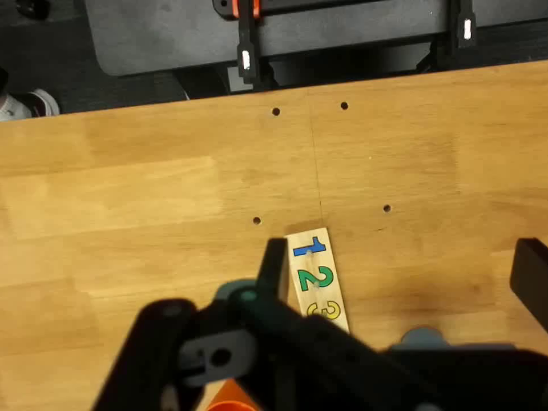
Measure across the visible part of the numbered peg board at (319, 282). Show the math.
True size ~ 5.5 cm
Opposite edges: (294, 288), (338, 279)
Apparent size = sqrt((338 - 294)**2 + (288 - 279)**2) = 45 px
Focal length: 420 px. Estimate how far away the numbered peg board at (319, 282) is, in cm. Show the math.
Distance = focal length * true size / apparent size = 420 * 5.5 / 45 = 51.3 cm
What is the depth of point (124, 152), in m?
0.507
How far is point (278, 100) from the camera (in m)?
0.492
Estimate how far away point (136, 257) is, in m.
0.525
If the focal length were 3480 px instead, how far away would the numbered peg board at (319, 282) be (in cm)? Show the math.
Distance = focal length * true size / apparent size = 3480 * 5.5 / 45 = 425.3 cm
